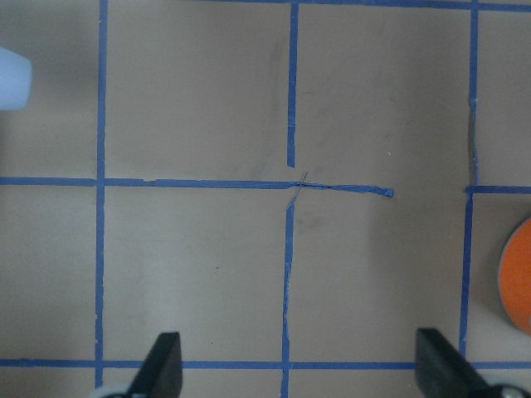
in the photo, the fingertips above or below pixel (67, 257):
Below.
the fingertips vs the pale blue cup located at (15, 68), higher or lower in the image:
Lower.
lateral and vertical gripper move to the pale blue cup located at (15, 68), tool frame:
Left 28 cm, then up 17 cm.
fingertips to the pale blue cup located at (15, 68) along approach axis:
27 cm.
